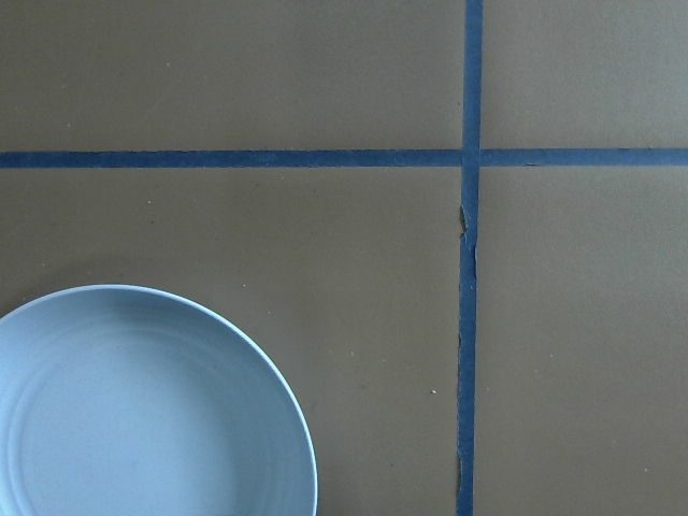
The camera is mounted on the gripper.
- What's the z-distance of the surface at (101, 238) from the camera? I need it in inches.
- Roughly 12.0 in.
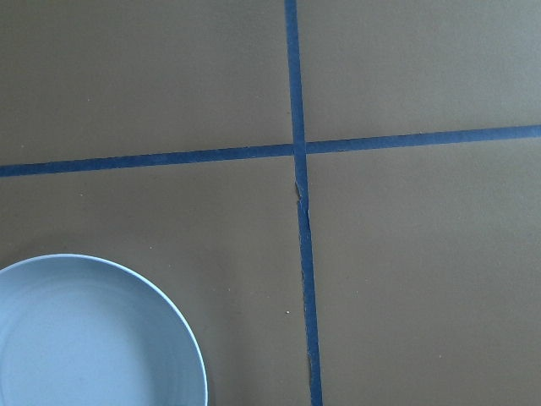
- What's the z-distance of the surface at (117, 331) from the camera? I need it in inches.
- Roughly 13.4 in.
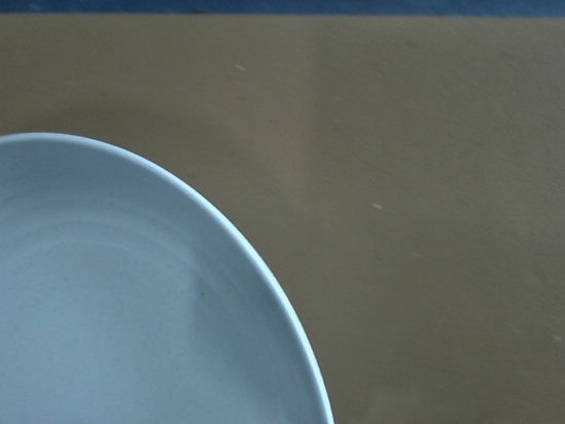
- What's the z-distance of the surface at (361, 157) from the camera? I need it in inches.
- Roughly 7.2 in.
